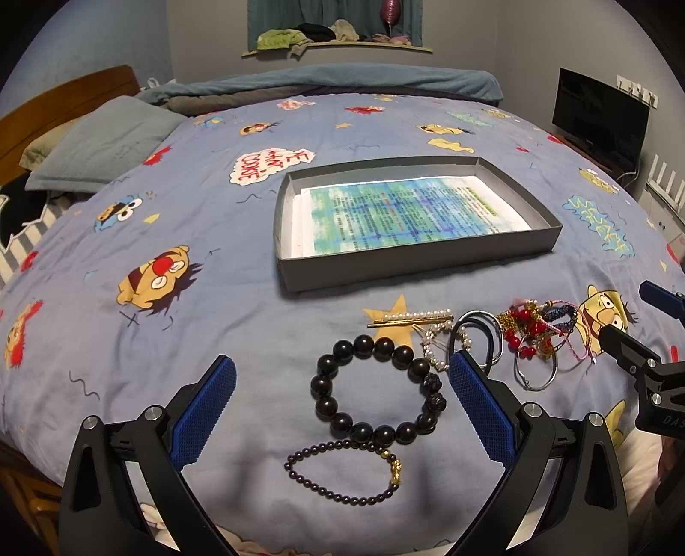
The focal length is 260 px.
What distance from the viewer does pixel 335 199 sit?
1.064 feet

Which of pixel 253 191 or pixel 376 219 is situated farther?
pixel 253 191

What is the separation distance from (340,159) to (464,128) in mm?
421

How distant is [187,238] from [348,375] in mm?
259

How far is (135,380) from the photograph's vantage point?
0.162 metres

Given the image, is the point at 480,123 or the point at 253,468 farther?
the point at 480,123

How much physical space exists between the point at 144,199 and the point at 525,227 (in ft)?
1.978

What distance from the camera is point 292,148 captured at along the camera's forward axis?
0.467 meters

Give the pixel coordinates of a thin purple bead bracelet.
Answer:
(329,446)

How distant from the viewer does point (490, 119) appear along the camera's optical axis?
2.242 ft

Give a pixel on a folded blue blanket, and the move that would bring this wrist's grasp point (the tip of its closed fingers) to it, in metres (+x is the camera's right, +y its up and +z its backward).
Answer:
[342, 81], offset (0.001, 0.931, -0.794)

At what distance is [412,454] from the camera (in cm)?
14.2

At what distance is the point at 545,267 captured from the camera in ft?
0.700

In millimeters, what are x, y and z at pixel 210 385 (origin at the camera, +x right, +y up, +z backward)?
(-49, -38, -84)

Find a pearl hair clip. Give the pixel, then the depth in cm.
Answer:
[411,318], 19.7 cm

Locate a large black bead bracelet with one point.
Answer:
[421, 365]

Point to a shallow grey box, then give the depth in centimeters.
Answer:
(411,261), 20.9 centimeters

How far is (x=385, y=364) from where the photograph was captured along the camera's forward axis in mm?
179

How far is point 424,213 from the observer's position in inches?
11.43

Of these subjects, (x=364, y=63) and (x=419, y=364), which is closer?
(x=419, y=364)

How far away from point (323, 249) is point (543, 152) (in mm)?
684

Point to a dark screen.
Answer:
[599, 115]

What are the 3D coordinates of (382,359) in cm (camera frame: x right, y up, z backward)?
(2.9, -5.5, -18.1)
